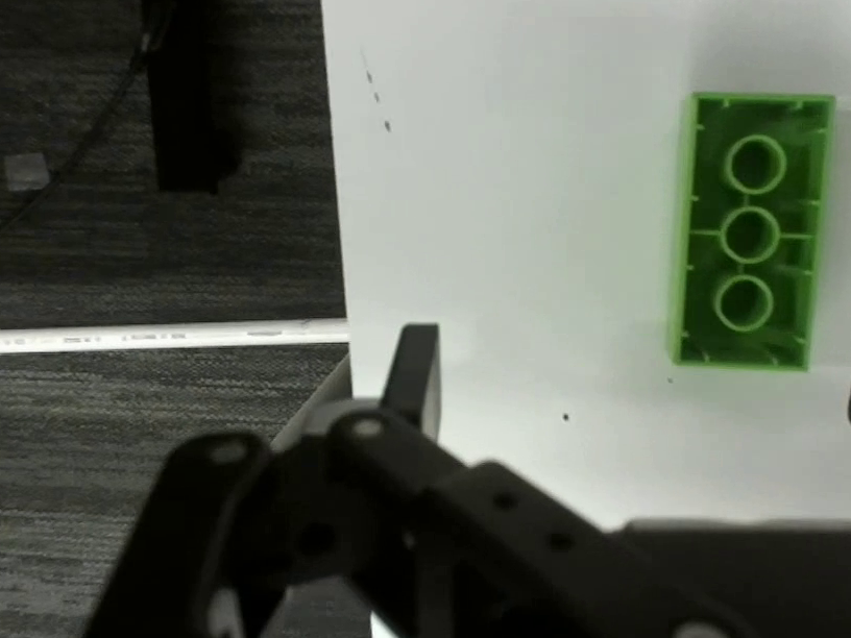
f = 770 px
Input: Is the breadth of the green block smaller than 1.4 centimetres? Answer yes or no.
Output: No
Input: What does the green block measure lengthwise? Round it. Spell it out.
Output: Six centimetres
